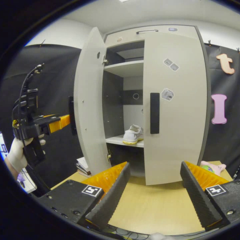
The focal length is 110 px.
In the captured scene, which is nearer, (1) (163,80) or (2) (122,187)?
(2) (122,187)

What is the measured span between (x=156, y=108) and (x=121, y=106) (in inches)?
17.97

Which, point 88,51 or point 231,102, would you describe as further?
point 231,102

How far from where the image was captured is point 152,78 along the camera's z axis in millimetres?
326

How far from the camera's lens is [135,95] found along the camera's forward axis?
74.0 centimetres

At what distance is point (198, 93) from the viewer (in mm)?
307

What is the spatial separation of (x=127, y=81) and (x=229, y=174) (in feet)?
5.257

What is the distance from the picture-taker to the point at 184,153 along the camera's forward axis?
35.8 cm

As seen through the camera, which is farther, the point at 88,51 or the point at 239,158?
the point at 239,158

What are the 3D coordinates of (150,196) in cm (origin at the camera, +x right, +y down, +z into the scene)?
(12.1, 47.1, 42.2)

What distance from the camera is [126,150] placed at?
79.1 centimetres

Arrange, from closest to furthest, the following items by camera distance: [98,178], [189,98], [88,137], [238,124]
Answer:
1. [98,178]
2. [189,98]
3. [88,137]
4. [238,124]

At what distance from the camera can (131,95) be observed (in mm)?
754

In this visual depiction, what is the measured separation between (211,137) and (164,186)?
0.694 metres

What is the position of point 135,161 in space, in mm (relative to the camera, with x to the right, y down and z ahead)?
(83, 303, 632)

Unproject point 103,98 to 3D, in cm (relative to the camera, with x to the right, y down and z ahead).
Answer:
(-9.5, -12.6, 56.3)

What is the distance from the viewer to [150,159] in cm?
38.7

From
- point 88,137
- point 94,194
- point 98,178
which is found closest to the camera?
point 94,194

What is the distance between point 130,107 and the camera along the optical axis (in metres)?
0.774

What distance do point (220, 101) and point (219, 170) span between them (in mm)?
695

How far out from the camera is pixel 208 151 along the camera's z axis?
2.385 feet

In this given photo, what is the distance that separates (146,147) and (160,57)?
38.4 centimetres

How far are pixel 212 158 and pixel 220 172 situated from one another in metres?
0.354
